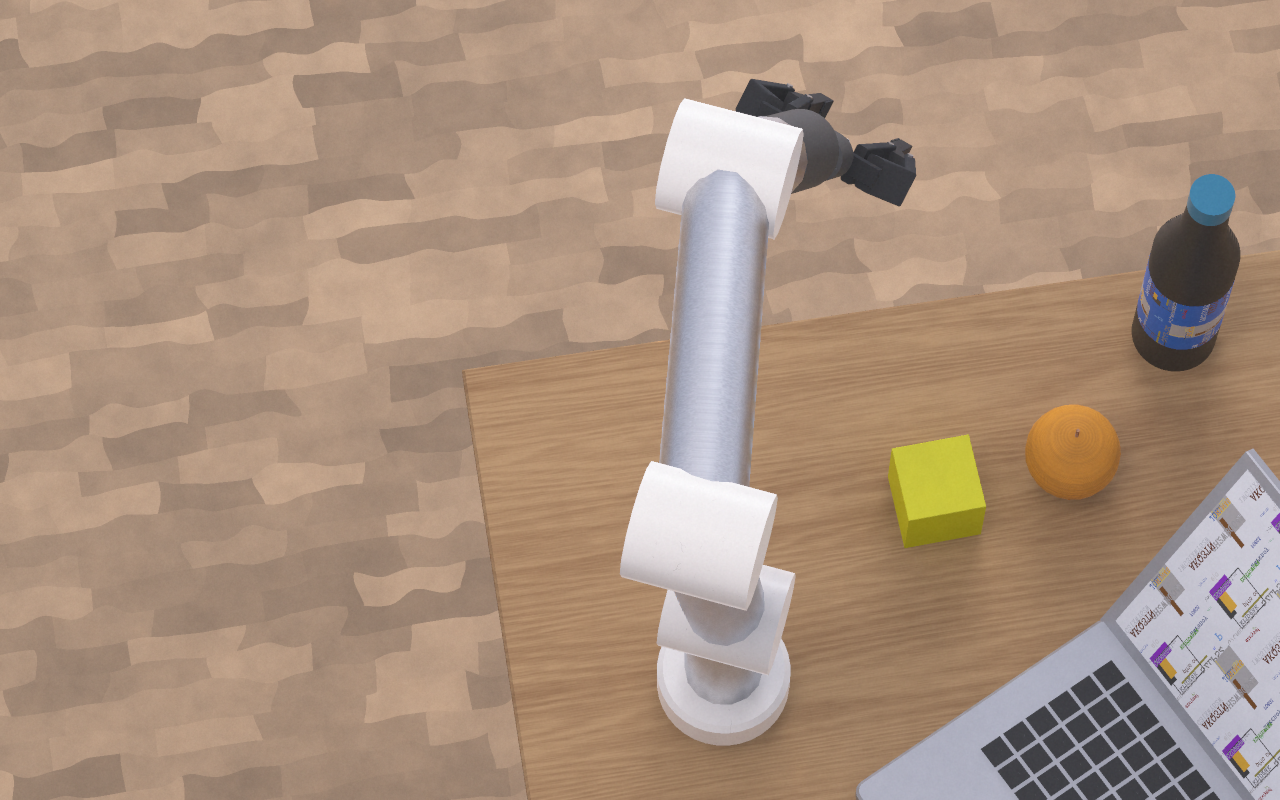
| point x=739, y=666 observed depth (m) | 2.8 |
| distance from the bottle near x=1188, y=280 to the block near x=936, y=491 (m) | 0.2 |
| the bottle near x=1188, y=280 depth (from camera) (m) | 2.9 |
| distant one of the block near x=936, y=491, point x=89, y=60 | point x=89, y=60 |
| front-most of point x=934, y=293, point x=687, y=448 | point x=687, y=448 |
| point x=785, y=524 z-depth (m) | 3.0 |
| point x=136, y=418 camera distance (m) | 3.9 |
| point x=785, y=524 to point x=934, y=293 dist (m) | 0.9 |
